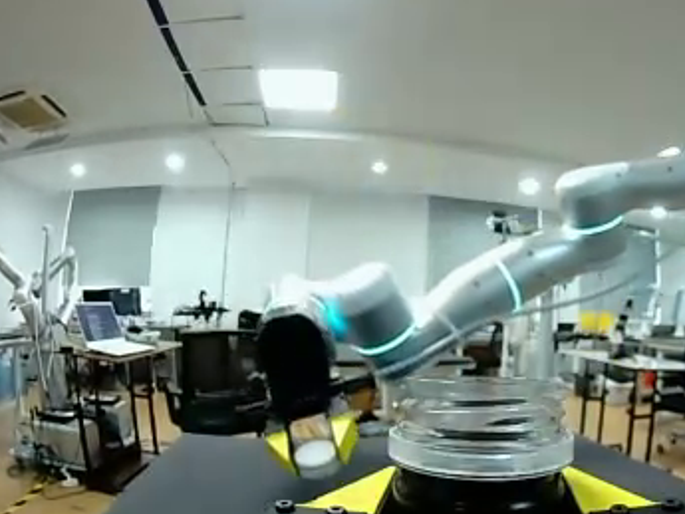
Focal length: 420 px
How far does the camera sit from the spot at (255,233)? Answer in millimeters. I'd estimate 3854 millimeters.
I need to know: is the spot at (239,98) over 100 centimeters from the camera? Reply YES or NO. YES
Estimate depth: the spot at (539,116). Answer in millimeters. About 2461 millimeters.
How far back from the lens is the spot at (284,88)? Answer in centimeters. Approximately 241.6 centimeters.
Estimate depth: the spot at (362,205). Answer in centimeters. It's 397.7 centimeters away.
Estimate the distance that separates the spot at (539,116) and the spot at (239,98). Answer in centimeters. 194.7 centimeters or so.
